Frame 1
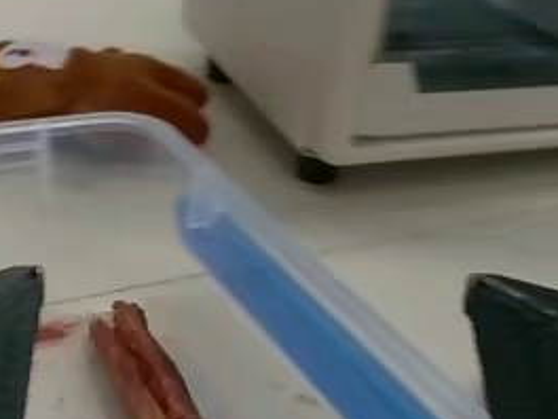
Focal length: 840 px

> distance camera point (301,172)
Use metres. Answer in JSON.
{"estimate_m": 0.375}
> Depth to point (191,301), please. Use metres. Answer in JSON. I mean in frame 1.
{"estimate_m": 0.277}
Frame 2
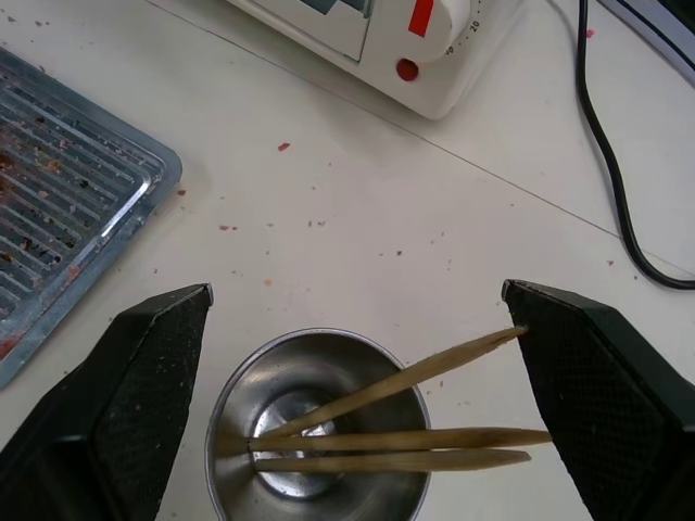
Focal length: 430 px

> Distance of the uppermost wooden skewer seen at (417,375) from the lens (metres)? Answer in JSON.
{"estimate_m": 0.140}
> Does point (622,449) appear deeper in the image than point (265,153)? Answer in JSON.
{"estimate": false}
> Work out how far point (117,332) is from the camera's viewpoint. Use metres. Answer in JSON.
{"estimate_m": 0.070}
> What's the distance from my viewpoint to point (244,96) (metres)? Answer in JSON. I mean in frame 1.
{"estimate_m": 0.452}
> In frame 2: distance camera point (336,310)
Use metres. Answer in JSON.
{"estimate_m": 0.223}
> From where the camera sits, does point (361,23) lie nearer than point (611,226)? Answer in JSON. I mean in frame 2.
{"estimate": true}
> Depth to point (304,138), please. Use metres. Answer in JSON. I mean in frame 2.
{"estimate_m": 0.266}
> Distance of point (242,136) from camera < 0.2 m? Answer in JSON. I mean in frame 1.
{"estimate": false}
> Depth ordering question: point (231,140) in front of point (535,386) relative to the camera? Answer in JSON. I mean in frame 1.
{"estimate": false}
